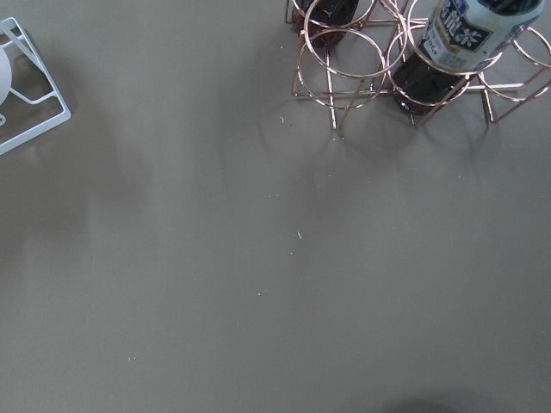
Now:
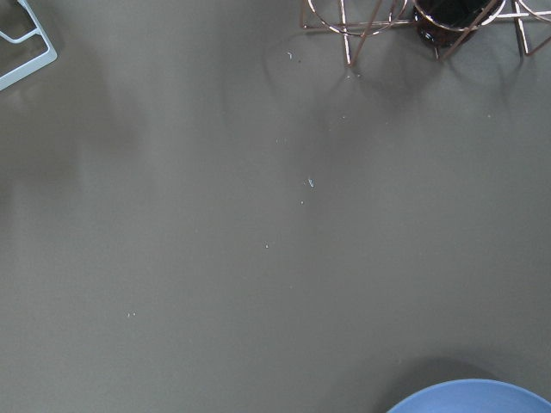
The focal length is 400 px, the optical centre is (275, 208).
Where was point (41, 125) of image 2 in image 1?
[54, 178]
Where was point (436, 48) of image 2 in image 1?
[412, 115]
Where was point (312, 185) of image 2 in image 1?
[300, 237]
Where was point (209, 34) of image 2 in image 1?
[210, 99]
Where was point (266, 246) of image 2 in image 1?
[258, 293]
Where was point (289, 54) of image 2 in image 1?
[281, 118]
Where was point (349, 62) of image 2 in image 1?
[335, 127]
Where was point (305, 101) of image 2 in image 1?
[295, 160]
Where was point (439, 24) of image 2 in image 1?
[413, 99]
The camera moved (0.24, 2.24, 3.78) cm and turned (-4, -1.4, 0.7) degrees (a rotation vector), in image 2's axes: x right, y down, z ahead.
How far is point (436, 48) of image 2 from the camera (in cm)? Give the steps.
Same point in image 1: (412, 115)
Lens distortion: small
Without the rotation = (412, 115) rotated by (4, 1.4, -0.7) degrees = (424, 82)
Disparity in y = 82 - 48 = 34 px
Pixels from centre = 82 - 208 = -126 px
Depth = (focal length × move down - pixels from centre × move ahead) / disparity = (400 × 2.24 - (-126) × 3.78) / 34 = (896 - (-476.28)) / 34 = 1372.28 / 34 = 40.4 cm
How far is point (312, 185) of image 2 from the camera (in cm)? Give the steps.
Same point in image 1: (300, 237)
Lens distortion: small
Without the rotation = (300, 237) rotated by (4, 1.4, -0.7) degrees = (310, 209)
Disparity in y = 209 - 185 = 24 px
Pixels from centre = 209 - 208 = 1 px
Depth = (focal length × move down - pixels from centre × move ahead) / disparity = (400 × 2.24 - 1 × 3.78) / 24 = (896 - 3.78) / 24 = 892.22 / 24 = 37.2 cm
